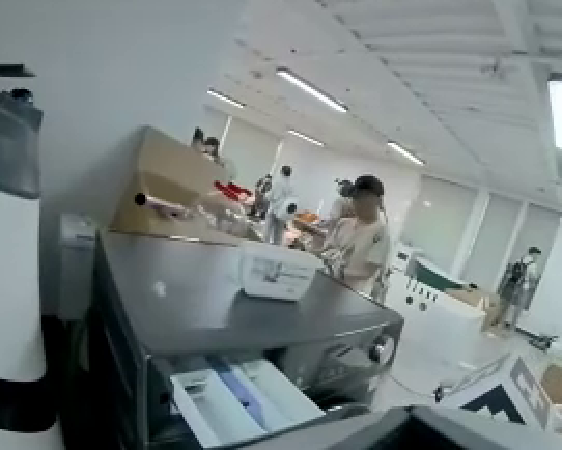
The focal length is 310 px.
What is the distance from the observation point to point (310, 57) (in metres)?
3.54

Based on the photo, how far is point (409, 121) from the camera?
4.05m

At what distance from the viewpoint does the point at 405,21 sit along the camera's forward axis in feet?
7.11

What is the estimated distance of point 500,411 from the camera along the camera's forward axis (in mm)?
151

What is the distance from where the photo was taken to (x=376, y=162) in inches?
188.44

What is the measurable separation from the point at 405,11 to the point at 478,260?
3.67 metres

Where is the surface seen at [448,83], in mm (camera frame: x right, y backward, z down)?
(1608, -2752, -1511)

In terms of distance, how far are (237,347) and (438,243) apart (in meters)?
4.62

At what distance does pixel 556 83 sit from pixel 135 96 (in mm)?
2328

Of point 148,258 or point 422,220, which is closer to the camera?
point 148,258

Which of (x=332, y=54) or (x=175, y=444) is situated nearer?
(x=175, y=444)

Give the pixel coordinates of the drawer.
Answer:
[233, 399]

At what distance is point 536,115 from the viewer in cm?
203.0

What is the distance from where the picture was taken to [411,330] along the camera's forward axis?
10.550 feet

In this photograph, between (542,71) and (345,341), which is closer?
(345,341)

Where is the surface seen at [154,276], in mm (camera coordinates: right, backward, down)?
(-233, -593, 90)

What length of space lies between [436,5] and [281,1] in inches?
50.08

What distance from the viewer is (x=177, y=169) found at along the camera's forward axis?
158.5 centimetres
